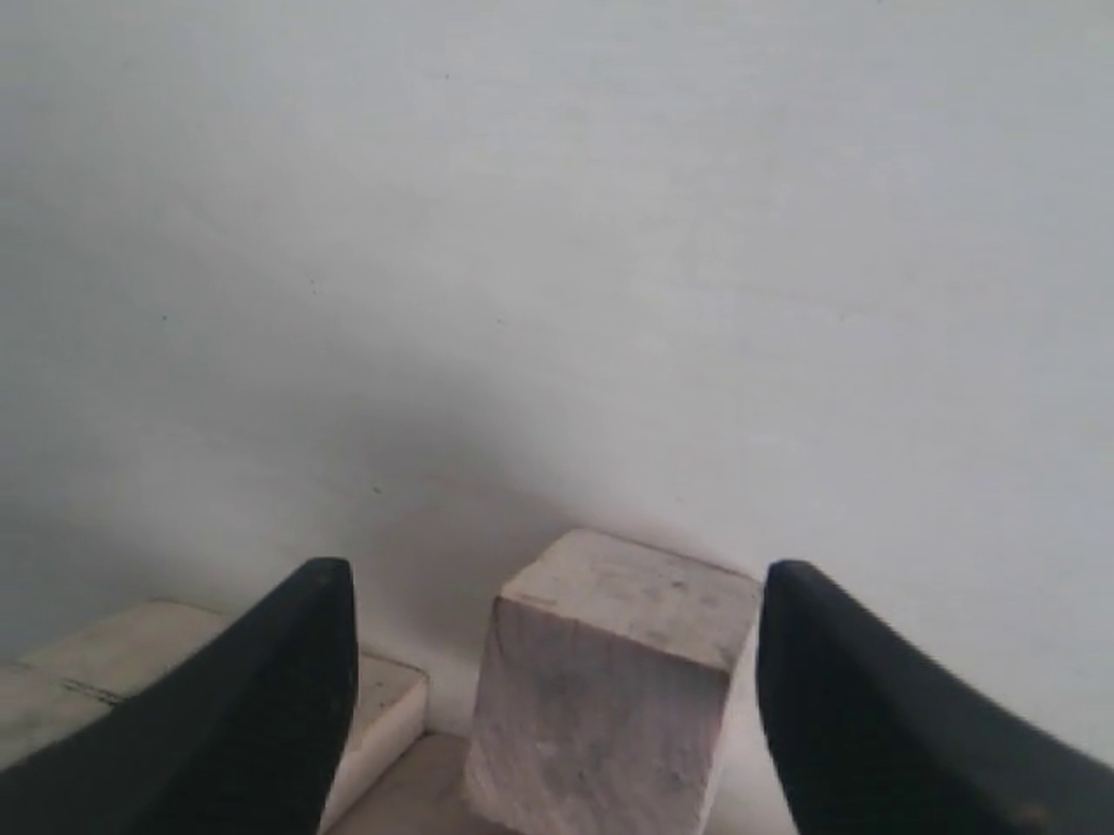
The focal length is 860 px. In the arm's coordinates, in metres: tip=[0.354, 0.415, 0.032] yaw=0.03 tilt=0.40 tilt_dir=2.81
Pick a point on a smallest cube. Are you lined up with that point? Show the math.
Smallest cube: at (610, 694)
Where the gripper would land: (638, 502)
Error right in the picture ≈ 0.008 m (measured in the arm's xy plane; from this camera angle, the point appears left of the landing spot)
Error up in the picture ≈ -0.015 m
Picture right, in the arm's axes = (cos(yaw), sin(yaw)) = (cos(0.03), sin(0.03)) = (1.000, 0.030)
Picture up, in the arm's axes = (-sin(yaw), cos(yaw)) = (-0.030, 1.000)
Move = error right × picture right + error up × picture up = 0.008 × (1.000, 0.030) + (-0.015) × (-0.030, 1.000) = (0.008, -0.015) m
Goal = tip + move = (0.354, 0.415) + (0.008, -0.015) = (0.362, 0.400) m
Length of the move = √(0.008² + (-0.015)²) = 0.017 m
Lined up (within 0.02 m)? 0.017 < 0.02, so yes
